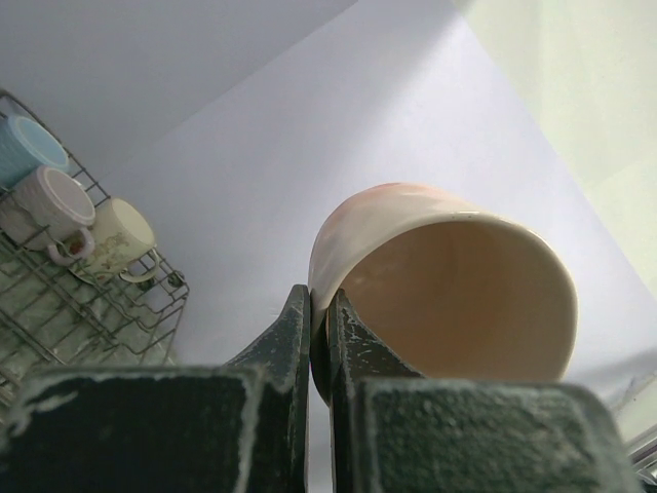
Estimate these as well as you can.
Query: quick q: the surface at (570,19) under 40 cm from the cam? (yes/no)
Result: No
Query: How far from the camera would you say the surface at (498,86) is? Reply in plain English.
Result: Roughly 84.4 cm from the viewpoint.
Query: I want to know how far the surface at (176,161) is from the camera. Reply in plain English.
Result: About 86.8 cm from the camera.
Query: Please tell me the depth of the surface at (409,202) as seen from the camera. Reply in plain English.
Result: Looks like 13.6 cm.
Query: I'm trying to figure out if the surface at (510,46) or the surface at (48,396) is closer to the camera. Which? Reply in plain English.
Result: The surface at (48,396) sits closer.
